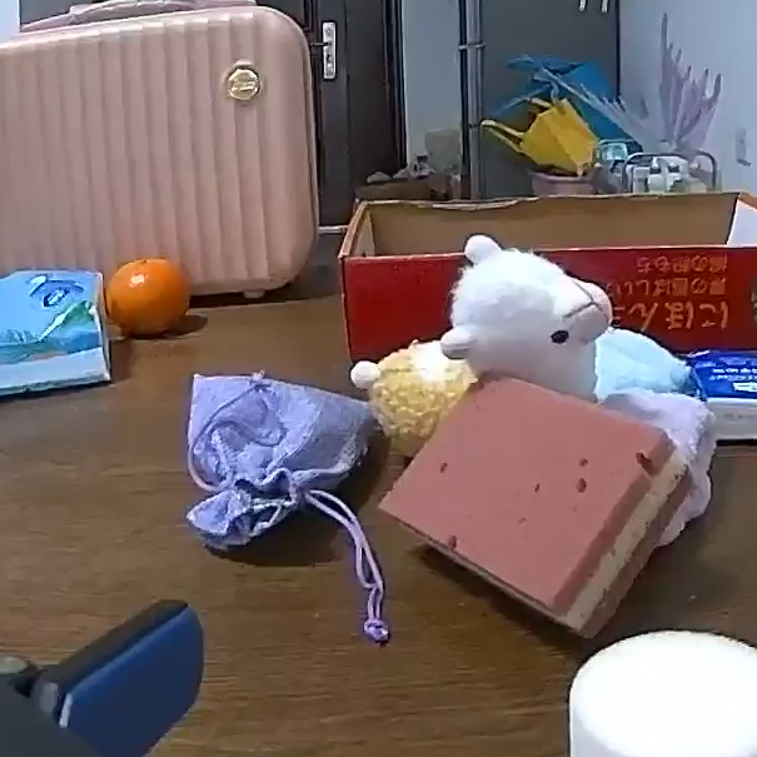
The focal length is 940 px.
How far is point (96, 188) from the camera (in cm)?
67.9
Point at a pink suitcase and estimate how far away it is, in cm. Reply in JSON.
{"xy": [115, 132], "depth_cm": 66.7}
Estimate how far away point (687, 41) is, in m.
2.46
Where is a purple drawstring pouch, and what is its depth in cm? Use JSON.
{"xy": [274, 448], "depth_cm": 39.3}
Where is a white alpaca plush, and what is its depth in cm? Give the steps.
Location: (524, 318)
Opposite edges: (452, 298), (598, 338)
Apparent span = √((598 - 452)² + (338 - 298)²) = 151 px
Real span ≈ 5.8 cm
Distance = focal length · real span / apparent span = 940 · 5.8 / 151 = 36.1 cm
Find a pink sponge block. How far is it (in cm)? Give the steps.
Location: (546, 493)
Opposite edges: (485, 577), (591, 403)
Apparent span = √((591 - 485)² + (577 - 403)²) = 204 px
Real span ≈ 7.1 cm
Distance = focal length · real span / apparent span = 940 · 7.1 / 204 = 32.7 cm
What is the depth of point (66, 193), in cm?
67.5
